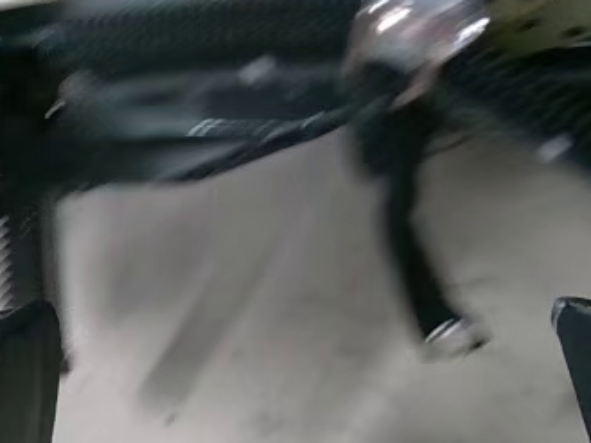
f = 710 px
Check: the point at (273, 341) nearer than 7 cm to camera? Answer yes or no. No.
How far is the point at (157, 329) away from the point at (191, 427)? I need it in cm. 3
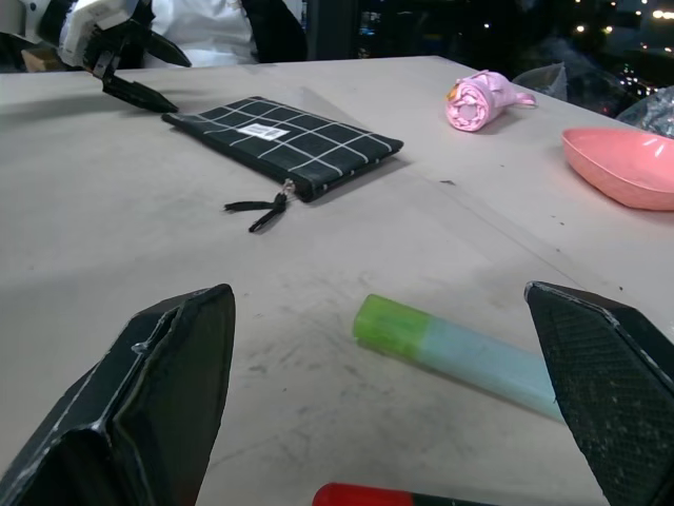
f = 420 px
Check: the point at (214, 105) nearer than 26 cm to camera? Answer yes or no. No.
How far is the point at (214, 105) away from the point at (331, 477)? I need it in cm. 44
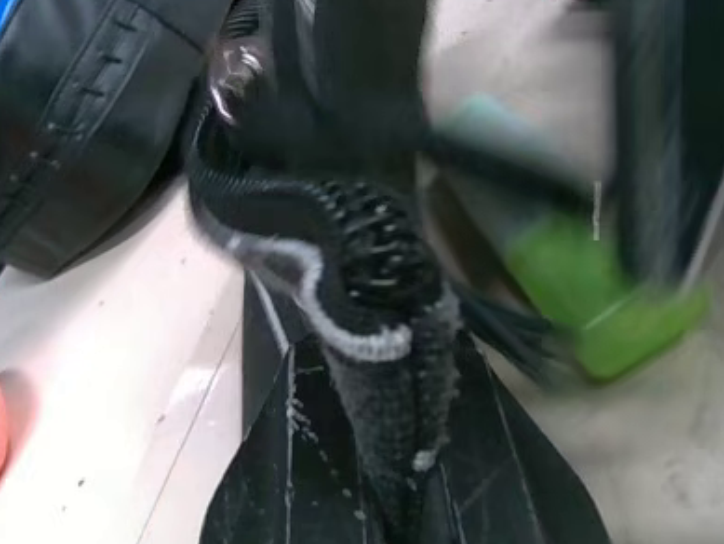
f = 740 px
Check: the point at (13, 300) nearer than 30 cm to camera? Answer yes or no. No.
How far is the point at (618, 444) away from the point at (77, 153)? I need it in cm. 31
